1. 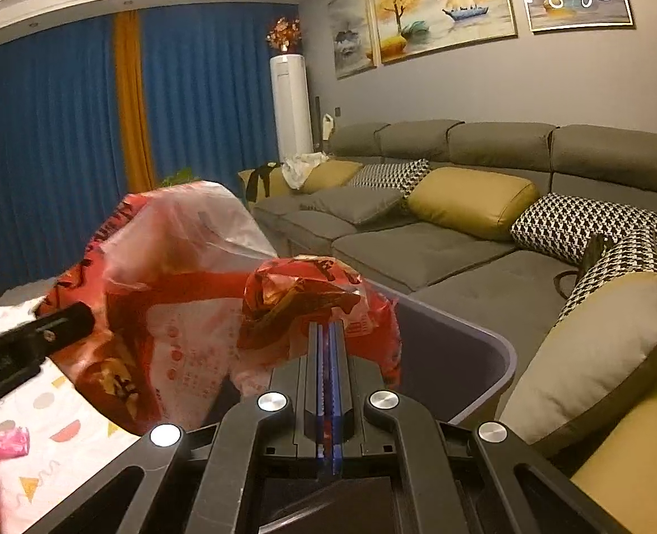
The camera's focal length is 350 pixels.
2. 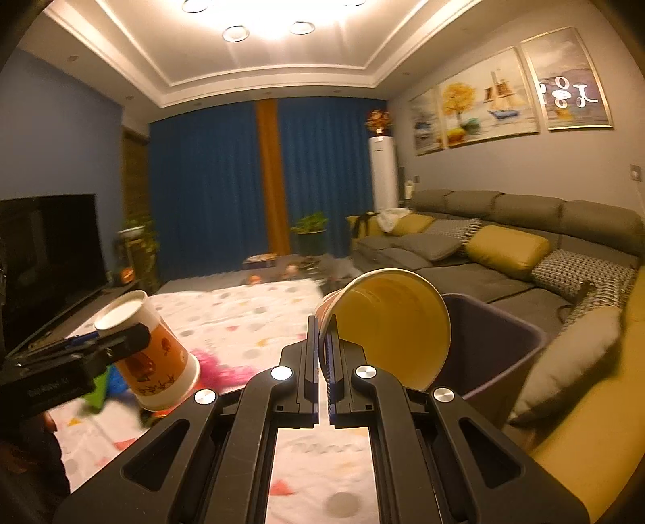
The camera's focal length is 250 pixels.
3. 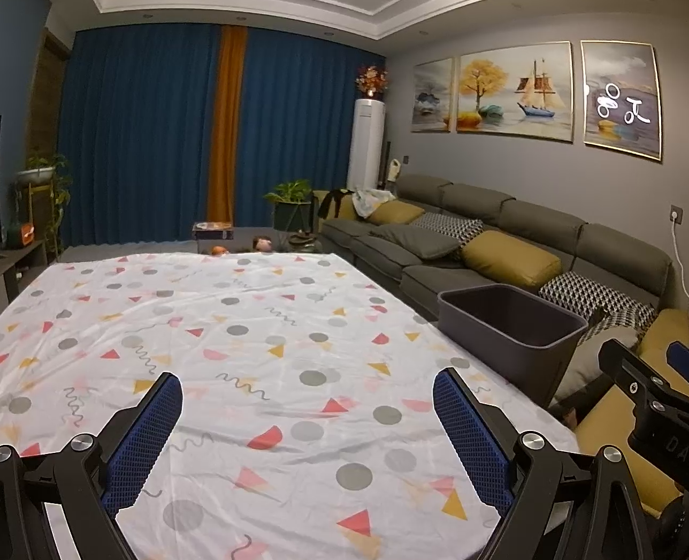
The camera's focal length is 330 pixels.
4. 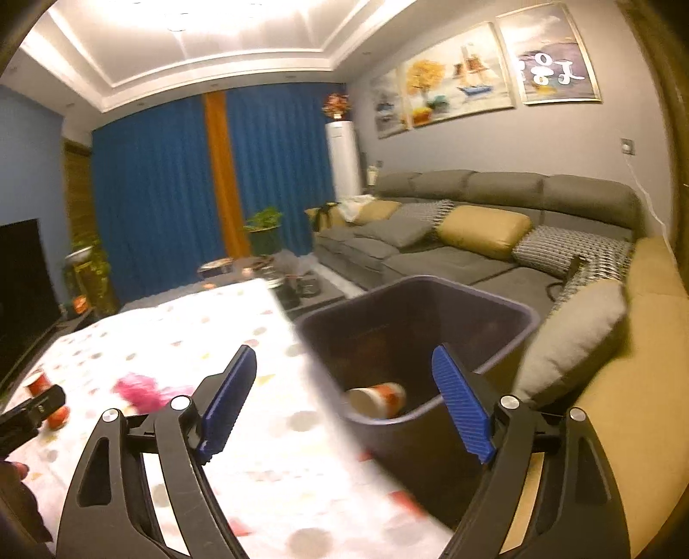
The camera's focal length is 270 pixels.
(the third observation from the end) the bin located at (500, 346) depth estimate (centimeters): 29.2
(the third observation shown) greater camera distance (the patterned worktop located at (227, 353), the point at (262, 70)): point at (262, 70)
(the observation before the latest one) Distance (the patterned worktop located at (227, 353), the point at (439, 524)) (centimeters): 32.1
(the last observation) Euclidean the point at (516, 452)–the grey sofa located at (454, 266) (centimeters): 142.0
